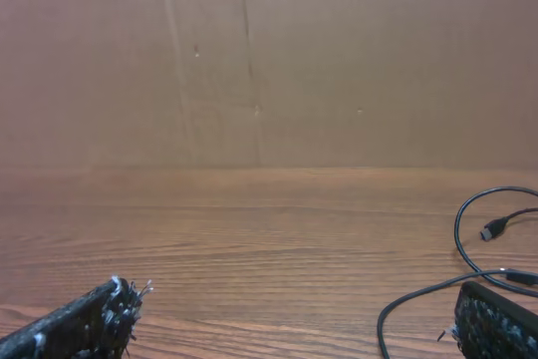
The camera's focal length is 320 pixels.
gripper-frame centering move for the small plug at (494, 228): 248 millimetres to the right, then 159 millimetres down
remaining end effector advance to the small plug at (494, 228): 278 millimetres
